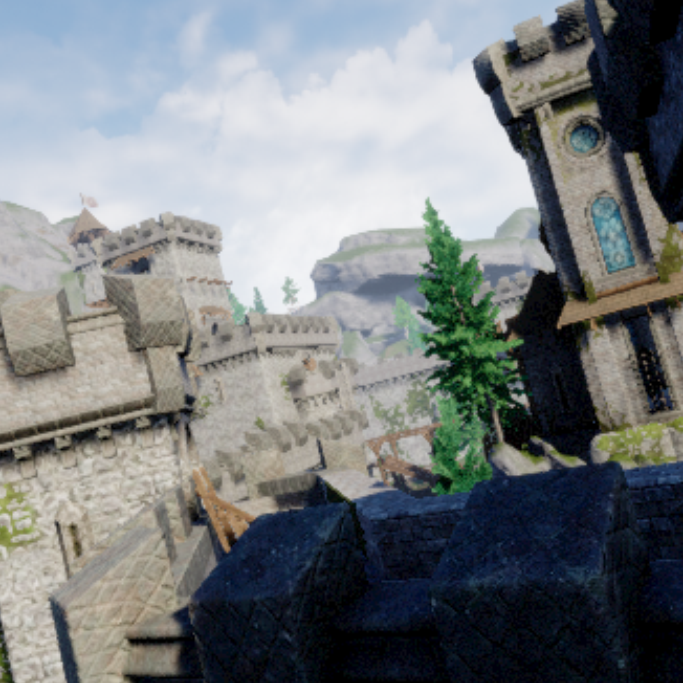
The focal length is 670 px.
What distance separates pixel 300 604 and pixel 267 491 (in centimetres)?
1695

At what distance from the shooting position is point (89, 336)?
18.0 metres

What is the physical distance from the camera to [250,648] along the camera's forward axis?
6299 millimetres

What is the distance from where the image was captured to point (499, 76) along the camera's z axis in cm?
3282

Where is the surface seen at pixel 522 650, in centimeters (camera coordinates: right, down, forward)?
(129, 218, 467)

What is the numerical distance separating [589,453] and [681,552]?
25196 mm

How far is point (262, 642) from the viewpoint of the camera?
6196mm

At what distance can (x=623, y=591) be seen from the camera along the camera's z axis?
15.1 feet

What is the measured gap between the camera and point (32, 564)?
58.0 ft

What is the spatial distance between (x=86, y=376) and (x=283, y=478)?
290 inches

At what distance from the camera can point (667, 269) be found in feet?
102

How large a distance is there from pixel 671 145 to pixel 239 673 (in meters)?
8.12

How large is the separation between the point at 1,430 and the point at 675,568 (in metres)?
16.6

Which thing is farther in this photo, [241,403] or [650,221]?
[241,403]

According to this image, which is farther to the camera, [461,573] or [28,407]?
[28,407]

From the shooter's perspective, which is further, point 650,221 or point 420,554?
point 650,221

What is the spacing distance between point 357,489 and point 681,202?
29.2ft

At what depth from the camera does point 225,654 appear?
256 inches

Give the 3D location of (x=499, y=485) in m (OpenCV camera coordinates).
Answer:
(1.42, 1.27, 5.86)

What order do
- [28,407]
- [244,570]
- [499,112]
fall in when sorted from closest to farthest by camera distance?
[244,570], [28,407], [499,112]

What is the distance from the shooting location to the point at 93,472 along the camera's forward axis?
18.1 metres

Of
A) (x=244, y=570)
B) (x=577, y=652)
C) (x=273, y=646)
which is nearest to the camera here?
(x=577, y=652)

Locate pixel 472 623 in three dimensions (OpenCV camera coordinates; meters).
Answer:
(0.98, 2.08, 4.89)
